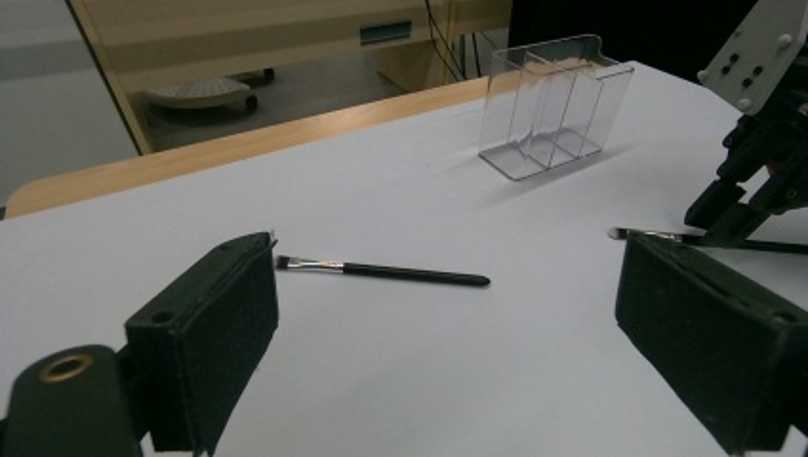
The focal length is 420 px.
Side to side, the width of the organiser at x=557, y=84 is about 135 mm.
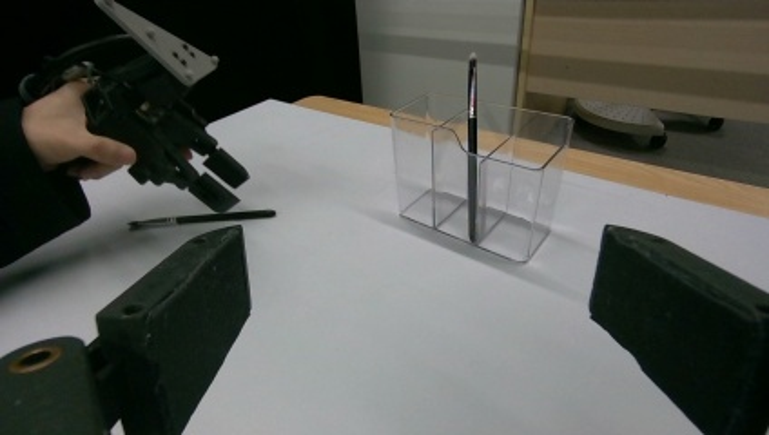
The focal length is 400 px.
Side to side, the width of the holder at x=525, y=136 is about 130 mm.
